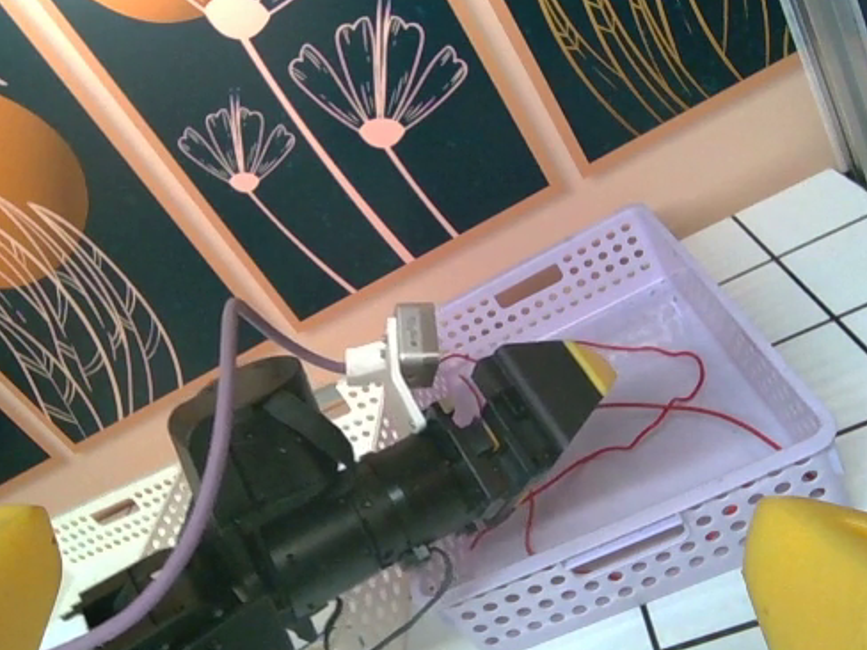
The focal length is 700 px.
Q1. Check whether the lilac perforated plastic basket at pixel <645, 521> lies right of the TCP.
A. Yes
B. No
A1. A. Yes

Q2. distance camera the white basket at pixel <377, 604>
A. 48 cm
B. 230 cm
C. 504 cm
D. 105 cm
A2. A. 48 cm

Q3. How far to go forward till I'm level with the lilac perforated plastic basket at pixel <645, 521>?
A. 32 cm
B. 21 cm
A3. B. 21 cm

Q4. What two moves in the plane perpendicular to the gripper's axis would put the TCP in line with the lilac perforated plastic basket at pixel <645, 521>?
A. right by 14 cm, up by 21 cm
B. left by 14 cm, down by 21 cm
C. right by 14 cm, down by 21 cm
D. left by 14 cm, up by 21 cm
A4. C. right by 14 cm, down by 21 cm

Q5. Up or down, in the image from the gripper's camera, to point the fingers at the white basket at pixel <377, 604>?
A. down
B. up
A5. A. down

